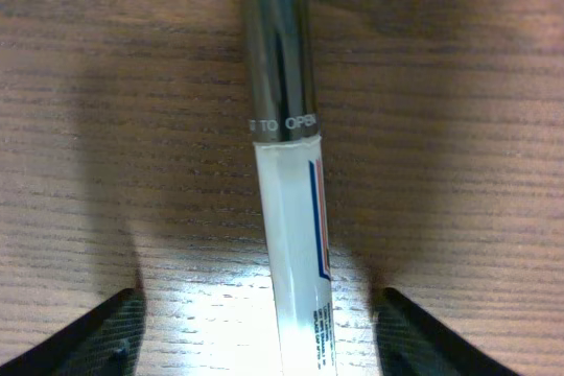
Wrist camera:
Give me the fingertip distance to the white pen @ 285,120.

~5.4 centimetres

